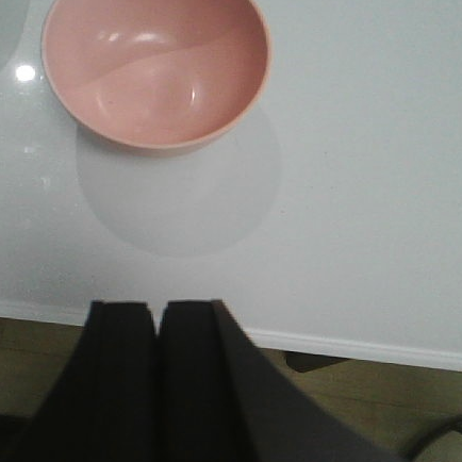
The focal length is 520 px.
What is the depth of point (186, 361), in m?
0.090
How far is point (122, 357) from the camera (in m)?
0.088
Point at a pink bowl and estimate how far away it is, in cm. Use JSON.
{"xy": [157, 42], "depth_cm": 35.7}
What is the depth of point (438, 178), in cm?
35.0
